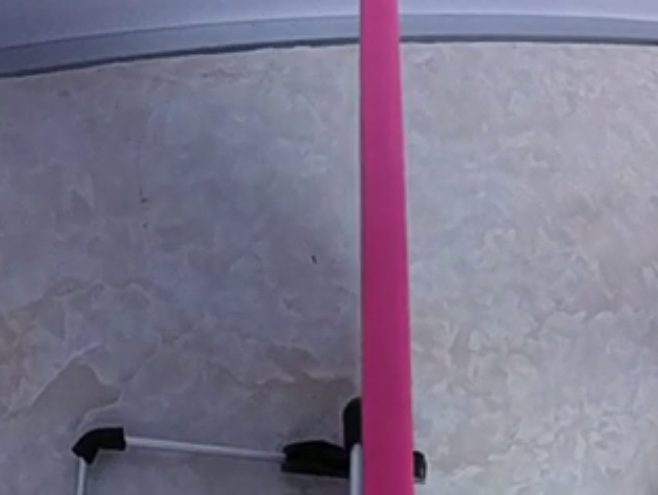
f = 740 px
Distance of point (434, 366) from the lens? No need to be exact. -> 40 cm
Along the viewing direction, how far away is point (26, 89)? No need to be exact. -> 40 cm
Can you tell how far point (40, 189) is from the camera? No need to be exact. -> 38 cm
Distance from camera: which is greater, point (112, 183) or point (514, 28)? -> point (514, 28)
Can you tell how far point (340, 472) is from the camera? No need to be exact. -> 36 cm
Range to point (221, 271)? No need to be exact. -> 39 cm
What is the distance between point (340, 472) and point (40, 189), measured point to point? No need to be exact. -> 22 cm
